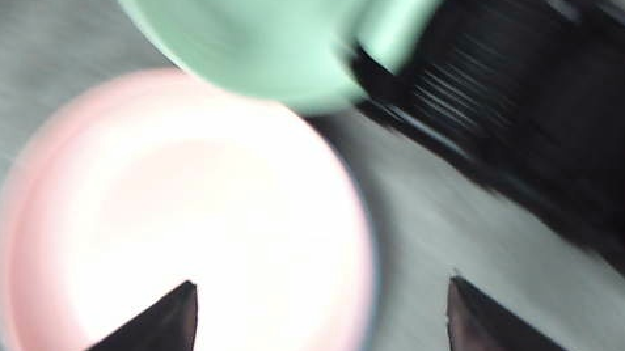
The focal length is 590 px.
Input: Which way is the pink plate at (161, 181) from the fingertips, left or right, and how far? Roughly is fine. Spell it out.
Output: left: nine centimetres
Input: What's the approach-axis offset to the pink plate at (161, 181) from the fingertips? Roughly is fine. Spell it out.
Output: twenty-two centimetres
